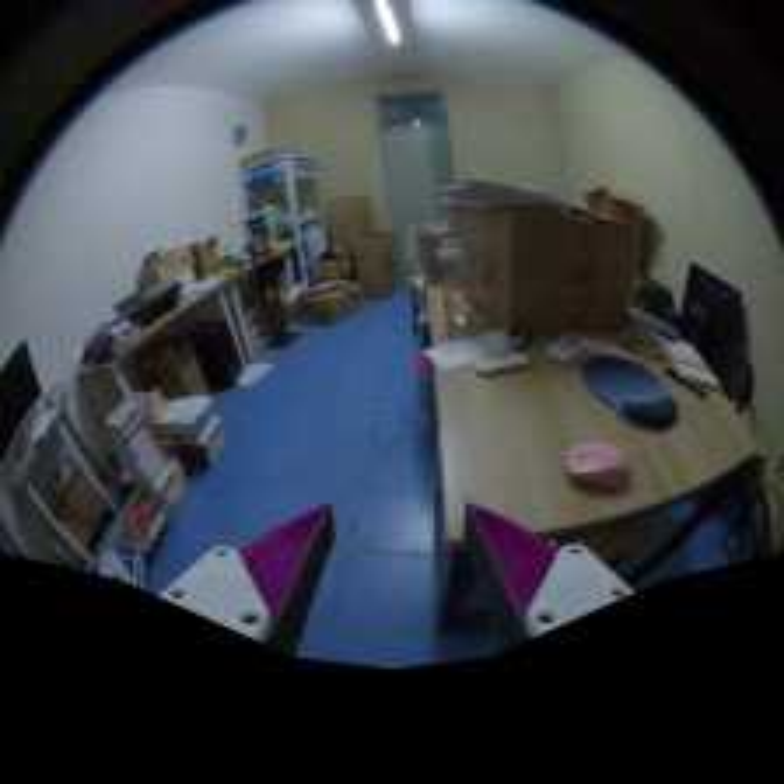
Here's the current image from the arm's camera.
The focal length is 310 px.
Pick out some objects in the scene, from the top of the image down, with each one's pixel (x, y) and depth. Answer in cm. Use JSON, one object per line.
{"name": "white shelving unit", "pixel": [288, 183], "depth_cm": 253.0}
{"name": "cardboard box", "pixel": [351, 222], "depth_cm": 290.9}
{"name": "cardboard box", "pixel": [379, 253], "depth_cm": 298.8}
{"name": "clear plastic bottle", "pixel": [453, 253], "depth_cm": 68.6}
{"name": "cardboard box", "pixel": [204, 253], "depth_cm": 190.2}
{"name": "cardboard box", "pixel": [533, 271], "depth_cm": 60.9}
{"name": "cardboard box", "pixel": [327, 271], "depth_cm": 306.4}
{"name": "cardboard box", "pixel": [330, 302], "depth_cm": 266.9}
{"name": "white paper sheet", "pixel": [495, 341], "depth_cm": 69.0}
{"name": "cardboard box", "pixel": [169, 365], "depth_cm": 159.1}
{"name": "white paper sheet", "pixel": [253, 372], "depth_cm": 223.6}
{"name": "dark blue mouse pad", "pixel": [631, 390], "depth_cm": 47.7}
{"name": "wooden desk", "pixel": [502, 439], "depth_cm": 43.7}
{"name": "pink computer mouse", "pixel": [600, 463], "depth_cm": 33.5}

